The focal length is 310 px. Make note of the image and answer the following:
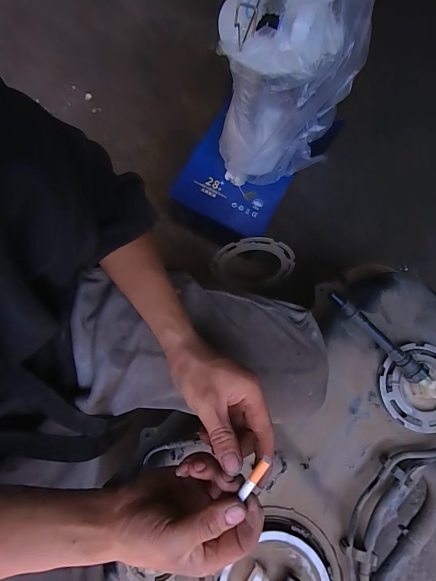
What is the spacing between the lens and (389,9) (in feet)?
3.553

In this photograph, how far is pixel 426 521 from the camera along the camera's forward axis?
634mm

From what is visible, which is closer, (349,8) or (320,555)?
(349,8)

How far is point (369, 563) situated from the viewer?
43.9cm

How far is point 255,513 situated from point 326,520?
292 millimetres

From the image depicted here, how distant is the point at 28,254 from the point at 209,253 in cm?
60.4

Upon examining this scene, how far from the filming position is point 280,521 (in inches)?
17.88

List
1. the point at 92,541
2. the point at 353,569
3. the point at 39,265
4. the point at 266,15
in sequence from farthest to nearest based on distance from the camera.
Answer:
the point at 353,569
the point at 266,15
the point at 92,541
the point at 39,265

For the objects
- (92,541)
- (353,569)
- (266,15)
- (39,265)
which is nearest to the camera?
(39,265)

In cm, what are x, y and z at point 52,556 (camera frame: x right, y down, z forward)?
(-14.4, 23.1, 27.4)

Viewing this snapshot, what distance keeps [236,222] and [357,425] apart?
1.469 ft

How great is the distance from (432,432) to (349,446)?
126 mm

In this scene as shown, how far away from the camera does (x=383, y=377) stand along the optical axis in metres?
0.495

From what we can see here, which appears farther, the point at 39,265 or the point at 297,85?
the point at 297,85

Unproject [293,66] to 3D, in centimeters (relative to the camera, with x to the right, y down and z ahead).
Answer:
(9.5, -28.1, 38.9)

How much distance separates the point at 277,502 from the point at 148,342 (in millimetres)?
312

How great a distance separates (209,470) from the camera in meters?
0.275

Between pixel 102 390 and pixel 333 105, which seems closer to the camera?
pixel 102 390

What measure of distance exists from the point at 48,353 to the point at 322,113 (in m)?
0.529

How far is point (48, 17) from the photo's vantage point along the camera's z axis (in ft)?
2.976

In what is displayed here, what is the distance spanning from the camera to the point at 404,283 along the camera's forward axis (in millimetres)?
531

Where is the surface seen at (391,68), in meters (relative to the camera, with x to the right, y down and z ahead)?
(0.727, -0.933, 1.307)

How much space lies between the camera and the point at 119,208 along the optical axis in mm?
333
